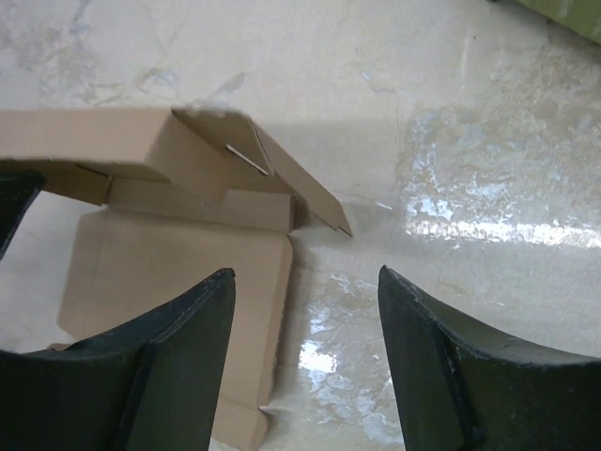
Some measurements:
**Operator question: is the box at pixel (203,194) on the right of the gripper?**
No

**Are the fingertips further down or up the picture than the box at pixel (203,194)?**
In the picture, the fingertips appear further down.

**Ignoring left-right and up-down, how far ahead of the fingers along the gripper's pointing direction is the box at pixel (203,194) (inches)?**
Roughly 1.8 inches ahead of the tips.

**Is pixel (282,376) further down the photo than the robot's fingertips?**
Yes.

